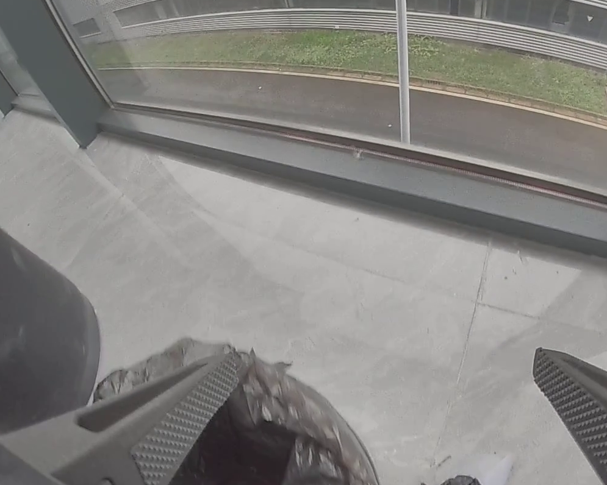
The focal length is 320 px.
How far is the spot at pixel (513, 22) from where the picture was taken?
0.255 metres
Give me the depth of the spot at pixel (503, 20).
0.260 metres
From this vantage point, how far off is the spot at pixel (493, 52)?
0.298 metres
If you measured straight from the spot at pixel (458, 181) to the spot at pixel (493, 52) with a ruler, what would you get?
0.215 metres
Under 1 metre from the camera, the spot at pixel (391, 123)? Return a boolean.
true
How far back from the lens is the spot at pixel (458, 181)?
0.462 metres
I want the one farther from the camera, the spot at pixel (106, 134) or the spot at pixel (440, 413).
the spot at pixel (106, 134)
